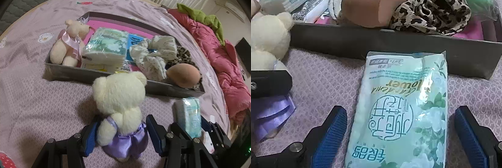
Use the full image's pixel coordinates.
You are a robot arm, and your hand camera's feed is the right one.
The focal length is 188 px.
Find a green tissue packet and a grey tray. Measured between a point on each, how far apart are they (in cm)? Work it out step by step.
Green tissue packet: pixel (403, 119), depth ≈ 9.1 cm
Grey tray: pixel (399, 45), depth ≈ 13.4 cm
Gap across the image ≈ 4.0 cm
Depth gap = 13.4 − 9.1 = 4.3 cm
Straight-line distance = √(gap across the image² + depth gap²) = √(4.0² + 4.3²) = 5.9 cm
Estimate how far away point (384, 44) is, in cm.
13.6
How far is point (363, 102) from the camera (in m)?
0.101
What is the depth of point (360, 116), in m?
0.096
